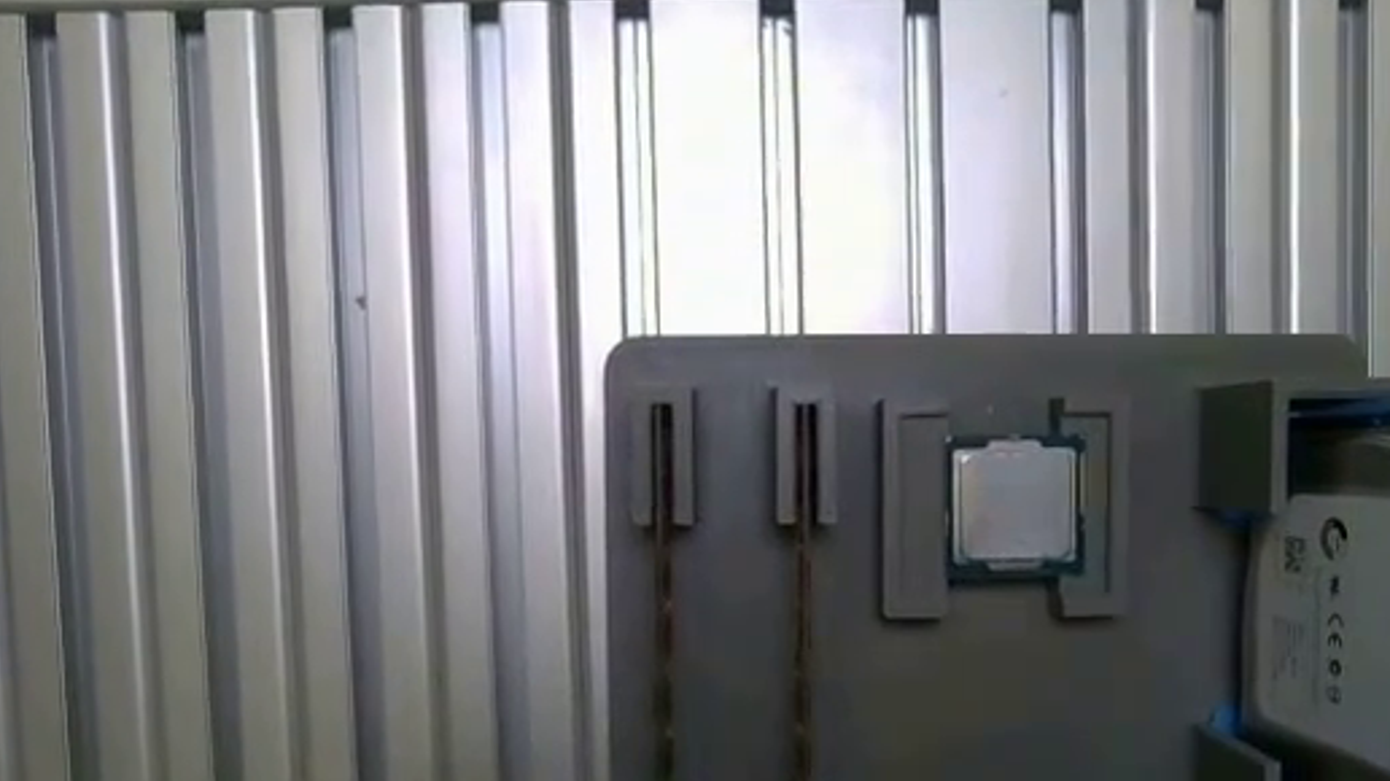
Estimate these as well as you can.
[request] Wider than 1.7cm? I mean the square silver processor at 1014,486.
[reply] yes
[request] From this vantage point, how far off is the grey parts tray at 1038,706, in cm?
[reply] 28.9cm
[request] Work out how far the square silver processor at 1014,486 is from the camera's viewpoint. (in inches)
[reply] 10.8in
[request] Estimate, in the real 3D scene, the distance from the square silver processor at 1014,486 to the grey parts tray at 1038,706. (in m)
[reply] 0.062m
